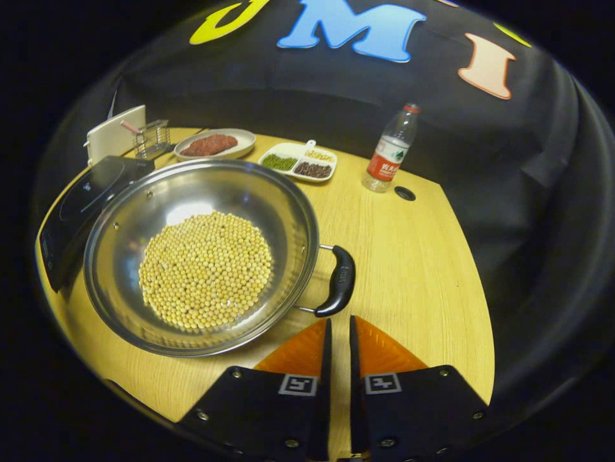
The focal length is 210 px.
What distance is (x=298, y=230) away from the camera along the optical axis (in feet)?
0.677

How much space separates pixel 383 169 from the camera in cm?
36.4

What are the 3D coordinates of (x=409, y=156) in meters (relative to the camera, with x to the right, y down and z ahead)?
(0.269, -0.234, 0.475)

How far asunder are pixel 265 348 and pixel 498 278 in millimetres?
725

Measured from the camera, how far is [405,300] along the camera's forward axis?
0.736 ft

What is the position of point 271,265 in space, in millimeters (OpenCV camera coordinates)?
(-40, 42, 222)

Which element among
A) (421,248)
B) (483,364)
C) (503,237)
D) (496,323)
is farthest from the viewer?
(503,237)

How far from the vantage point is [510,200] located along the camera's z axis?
1.277ft

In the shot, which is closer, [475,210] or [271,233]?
[271,233]

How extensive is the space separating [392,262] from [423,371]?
0.225 meters

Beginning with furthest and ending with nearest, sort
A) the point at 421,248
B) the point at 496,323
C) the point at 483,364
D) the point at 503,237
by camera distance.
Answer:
the point at 503,237
the point at 496,323
the point at 421,248
the point at 483,364

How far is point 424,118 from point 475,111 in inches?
5.98

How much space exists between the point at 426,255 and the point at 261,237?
0.823 ft

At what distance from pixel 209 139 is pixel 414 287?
1.794ft

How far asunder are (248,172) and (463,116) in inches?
20.74

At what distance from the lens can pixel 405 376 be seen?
0.185ft

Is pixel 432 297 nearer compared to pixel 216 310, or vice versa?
pixel 216 310

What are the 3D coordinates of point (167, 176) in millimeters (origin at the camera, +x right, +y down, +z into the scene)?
(-203, -88, 236)

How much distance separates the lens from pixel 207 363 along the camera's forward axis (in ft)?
0.461

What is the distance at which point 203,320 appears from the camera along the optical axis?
163 millimetres

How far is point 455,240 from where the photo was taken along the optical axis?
0.327m

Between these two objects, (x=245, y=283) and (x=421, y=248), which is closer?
(x=245, y=283)

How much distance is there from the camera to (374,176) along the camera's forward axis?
383 mm
